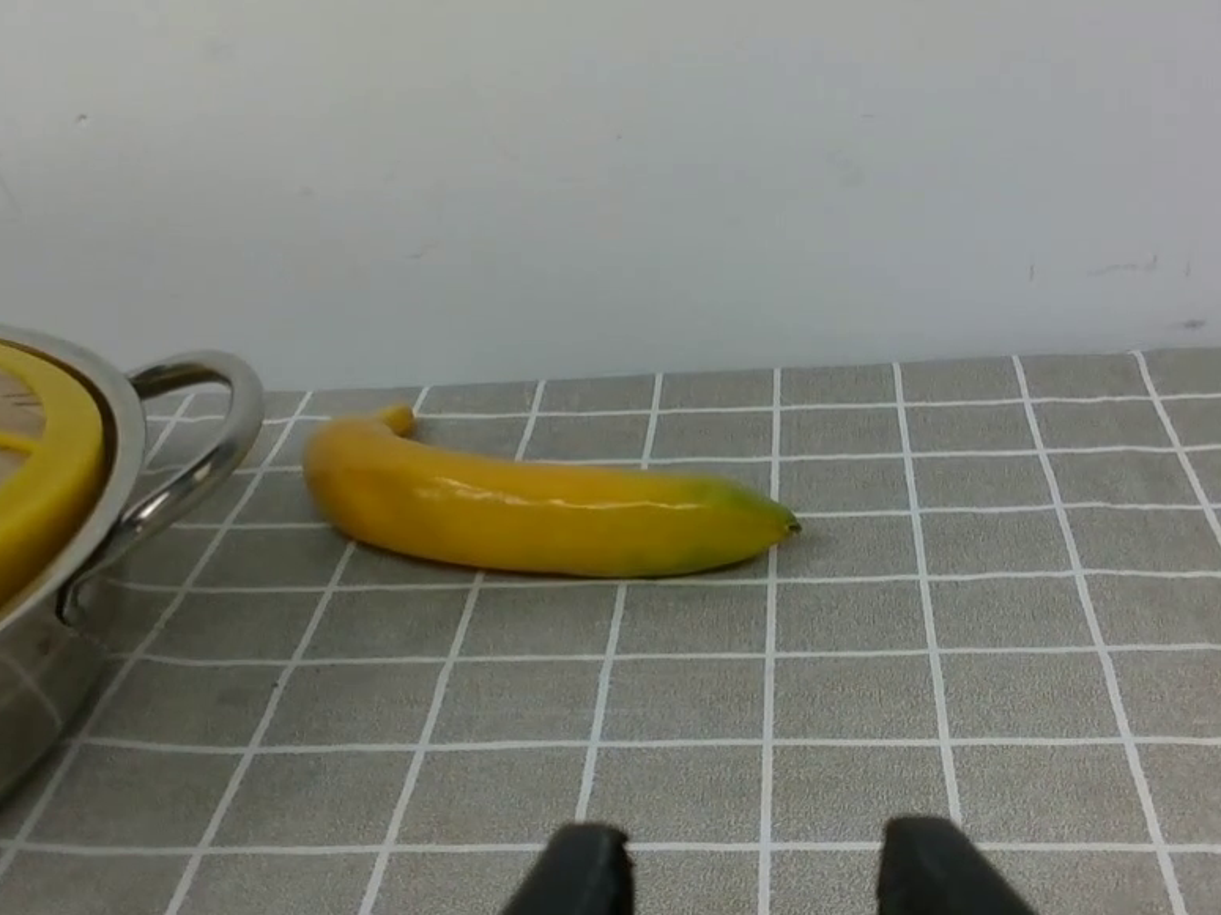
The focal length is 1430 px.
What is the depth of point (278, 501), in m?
0.521
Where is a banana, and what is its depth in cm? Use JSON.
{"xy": [556, 518], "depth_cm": 45.1}
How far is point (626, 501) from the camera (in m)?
0.453
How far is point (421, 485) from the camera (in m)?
0.461
